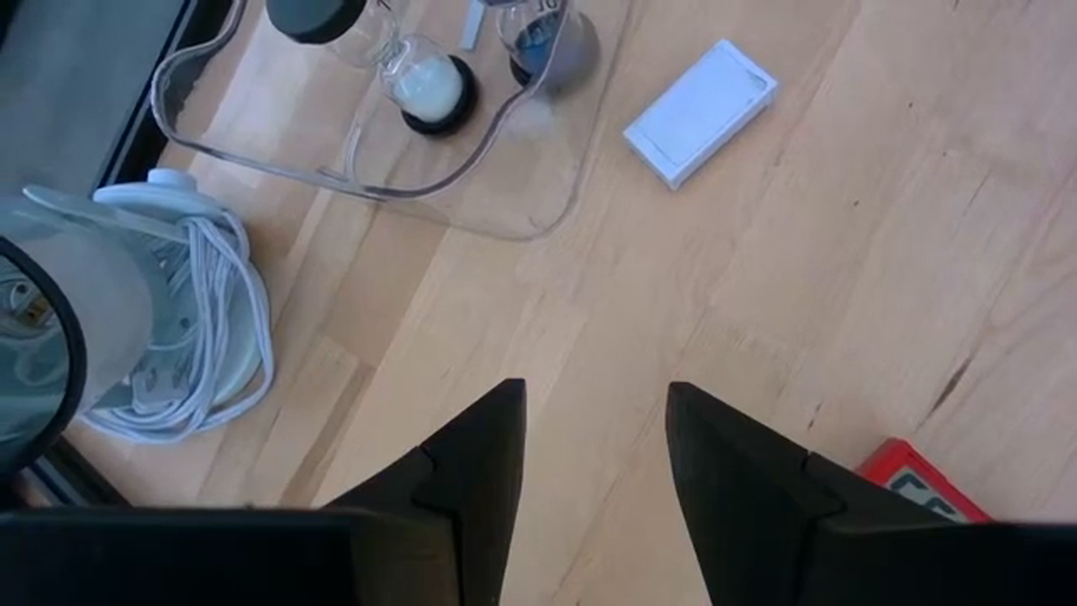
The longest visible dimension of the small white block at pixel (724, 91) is 6.4 cm.
